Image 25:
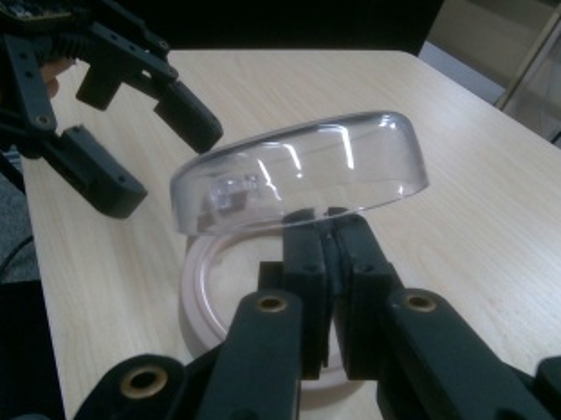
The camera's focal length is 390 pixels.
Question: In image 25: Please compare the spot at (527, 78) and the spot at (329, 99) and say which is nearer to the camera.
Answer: The spot at (329, 99)

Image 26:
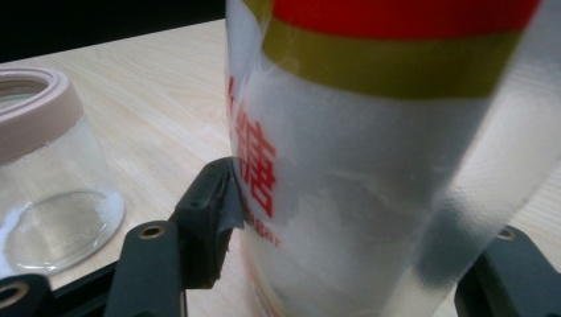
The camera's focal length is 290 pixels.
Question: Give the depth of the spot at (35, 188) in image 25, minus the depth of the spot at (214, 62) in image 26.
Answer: -0.152 meters

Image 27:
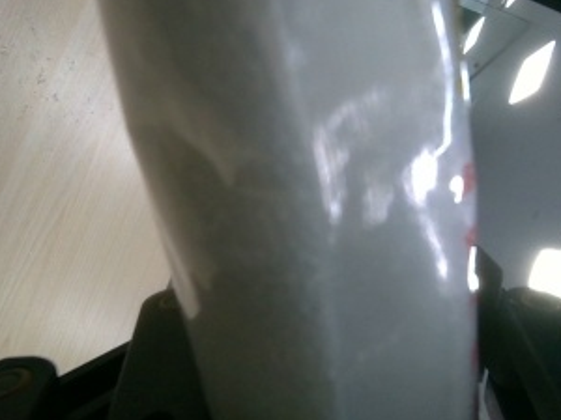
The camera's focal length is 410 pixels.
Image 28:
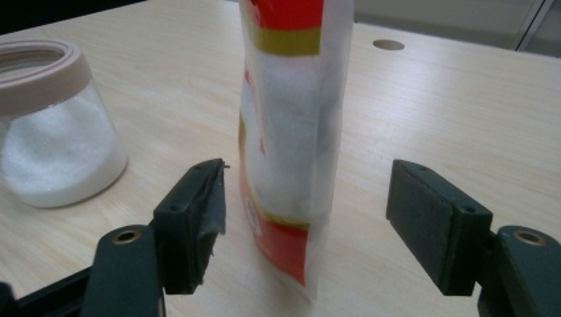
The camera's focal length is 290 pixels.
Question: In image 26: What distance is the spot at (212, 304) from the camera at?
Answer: 0.146 meters

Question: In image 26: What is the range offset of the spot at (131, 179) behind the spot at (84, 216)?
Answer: 0.070 meters

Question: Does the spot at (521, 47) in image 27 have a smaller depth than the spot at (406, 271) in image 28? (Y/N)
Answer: N

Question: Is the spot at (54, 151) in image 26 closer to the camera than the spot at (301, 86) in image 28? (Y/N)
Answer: N

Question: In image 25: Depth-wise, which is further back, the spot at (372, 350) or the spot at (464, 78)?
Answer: The spot at (464, 78)

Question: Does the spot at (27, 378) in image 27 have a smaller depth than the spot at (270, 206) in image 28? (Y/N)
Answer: Y

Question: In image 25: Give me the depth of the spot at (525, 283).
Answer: 0.304 meters

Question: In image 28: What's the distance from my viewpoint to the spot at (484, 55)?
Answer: 0.401 meters

